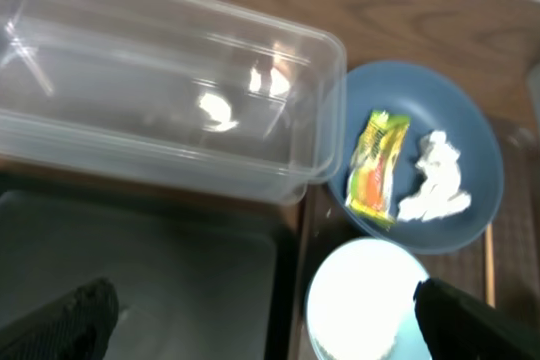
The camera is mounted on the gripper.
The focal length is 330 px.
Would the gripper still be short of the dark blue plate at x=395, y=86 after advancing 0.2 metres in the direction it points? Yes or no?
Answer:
Yes
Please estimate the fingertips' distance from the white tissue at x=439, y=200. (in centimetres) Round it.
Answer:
30
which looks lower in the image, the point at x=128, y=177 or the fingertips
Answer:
The fingertips
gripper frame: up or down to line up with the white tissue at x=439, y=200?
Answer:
down
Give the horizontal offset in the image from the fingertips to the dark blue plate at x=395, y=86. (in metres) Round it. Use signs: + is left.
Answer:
-0.15
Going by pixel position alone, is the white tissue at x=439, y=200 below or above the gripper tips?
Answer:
Above
